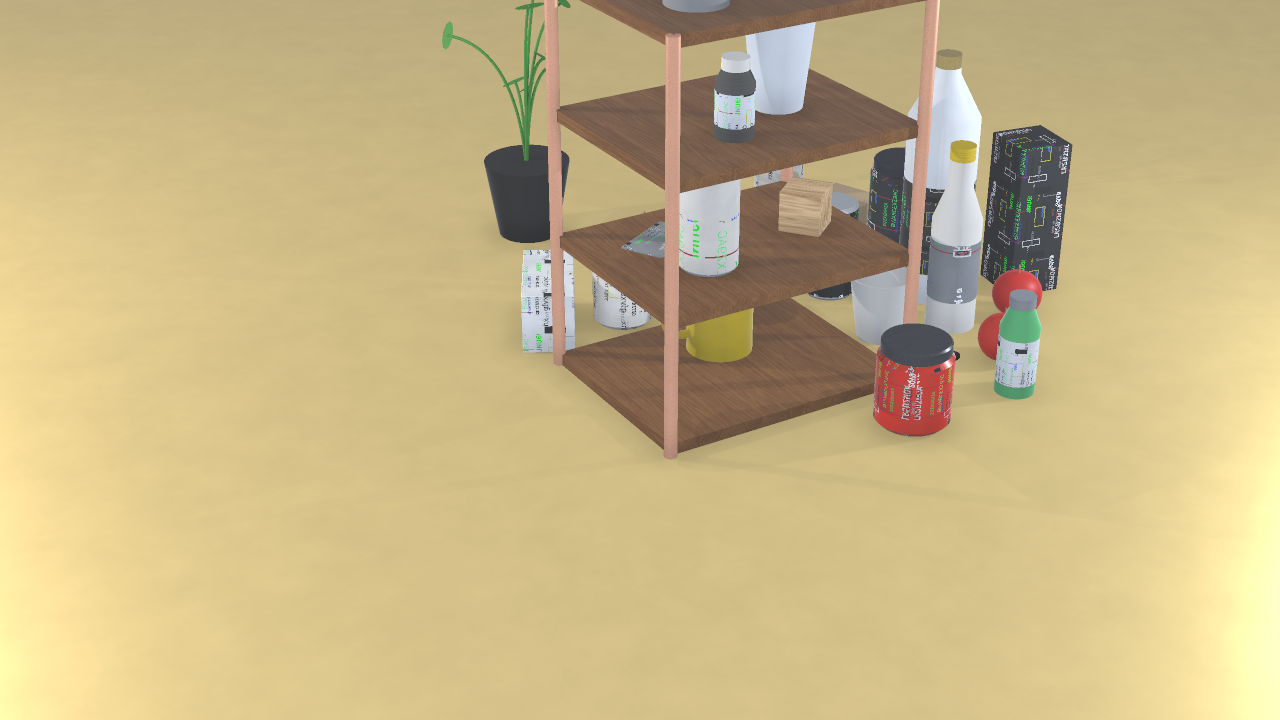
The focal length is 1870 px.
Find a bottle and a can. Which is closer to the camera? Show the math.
Bottle: at (955, 247), depth: about 220.4 cm
Can: at (710, 229), depth: about 198.4 cm
Comparison: 198.4 < 220.4
Closer to the camera: can
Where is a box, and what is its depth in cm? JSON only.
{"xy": [542, 301], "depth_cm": 218.4}
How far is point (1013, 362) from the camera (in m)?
2.092
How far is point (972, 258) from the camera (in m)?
2.216
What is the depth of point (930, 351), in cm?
199.8
